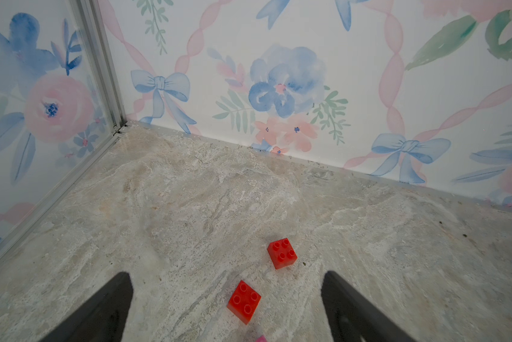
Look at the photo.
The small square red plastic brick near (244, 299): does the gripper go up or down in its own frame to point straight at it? down
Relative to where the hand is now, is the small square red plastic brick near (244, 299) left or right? right
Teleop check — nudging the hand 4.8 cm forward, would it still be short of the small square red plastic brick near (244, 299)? yep
